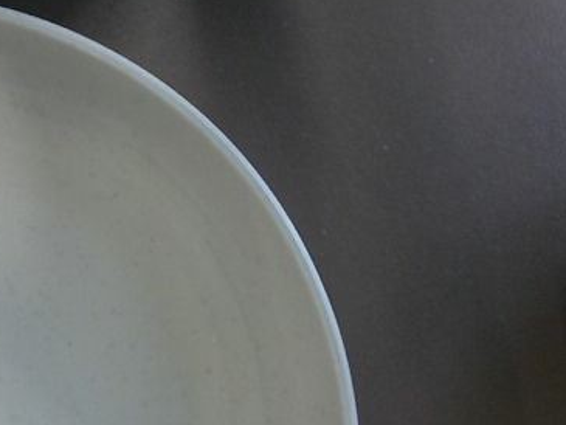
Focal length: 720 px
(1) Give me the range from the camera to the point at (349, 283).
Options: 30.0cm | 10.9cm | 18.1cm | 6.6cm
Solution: 18.1cm
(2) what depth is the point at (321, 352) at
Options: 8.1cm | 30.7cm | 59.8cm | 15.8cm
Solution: 15.8cm
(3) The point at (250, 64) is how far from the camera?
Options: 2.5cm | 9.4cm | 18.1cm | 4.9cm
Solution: 18.1cm
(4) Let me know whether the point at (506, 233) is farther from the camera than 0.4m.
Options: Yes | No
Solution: No
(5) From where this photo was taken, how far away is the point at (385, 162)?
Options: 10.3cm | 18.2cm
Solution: 18.2cm
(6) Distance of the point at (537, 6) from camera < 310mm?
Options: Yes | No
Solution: Yes
